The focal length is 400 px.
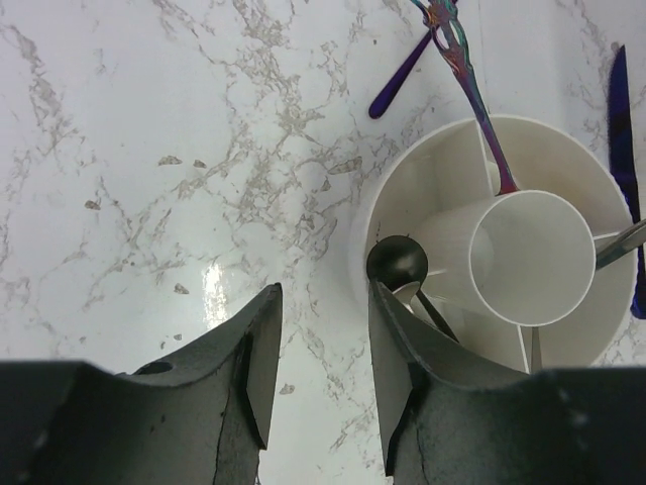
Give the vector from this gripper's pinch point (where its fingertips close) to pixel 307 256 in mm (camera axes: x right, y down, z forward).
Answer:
(-14, -10, 140)

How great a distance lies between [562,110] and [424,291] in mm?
202

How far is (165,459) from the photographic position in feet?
0.163

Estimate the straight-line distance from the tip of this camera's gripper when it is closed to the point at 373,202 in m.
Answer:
0.067

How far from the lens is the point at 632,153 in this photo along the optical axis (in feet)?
1.016

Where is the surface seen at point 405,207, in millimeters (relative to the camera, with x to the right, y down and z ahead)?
(52, -25, 270)

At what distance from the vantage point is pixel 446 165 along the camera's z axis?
0.239 m

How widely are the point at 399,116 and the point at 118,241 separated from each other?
22.3 centimetres

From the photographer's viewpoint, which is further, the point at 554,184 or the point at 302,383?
the point at 302,383

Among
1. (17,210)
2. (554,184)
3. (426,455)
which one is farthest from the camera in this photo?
(17,210)

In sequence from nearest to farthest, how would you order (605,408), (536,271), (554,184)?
(605,408) → (536,271) → (554,184)

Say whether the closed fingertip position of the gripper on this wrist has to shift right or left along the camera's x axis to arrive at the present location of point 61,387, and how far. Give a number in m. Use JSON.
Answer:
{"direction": "left", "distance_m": 0.021}

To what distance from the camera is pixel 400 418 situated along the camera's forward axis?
0.286 ft

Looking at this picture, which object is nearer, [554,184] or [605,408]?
[605,408]

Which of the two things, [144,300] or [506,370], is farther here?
[144,300]

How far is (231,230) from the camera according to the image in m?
0.285

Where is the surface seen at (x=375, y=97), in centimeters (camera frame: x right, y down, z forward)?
(3.5, -11.0, 29.6)

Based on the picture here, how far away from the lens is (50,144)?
275 mm

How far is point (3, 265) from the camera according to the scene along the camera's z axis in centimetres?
27.0

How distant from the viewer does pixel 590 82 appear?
0.312 metres

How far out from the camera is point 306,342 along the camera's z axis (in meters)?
0.288

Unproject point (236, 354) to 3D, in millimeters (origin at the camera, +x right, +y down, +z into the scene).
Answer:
(-19, 23, 83)

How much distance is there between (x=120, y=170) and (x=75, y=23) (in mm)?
109

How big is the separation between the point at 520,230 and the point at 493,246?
4.9 cm

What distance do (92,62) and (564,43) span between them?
35.8 centimetres

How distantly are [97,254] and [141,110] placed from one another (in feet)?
0.349

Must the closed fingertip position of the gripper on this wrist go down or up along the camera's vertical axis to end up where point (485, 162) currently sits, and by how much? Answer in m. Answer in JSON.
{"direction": "up", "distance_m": 0.060}
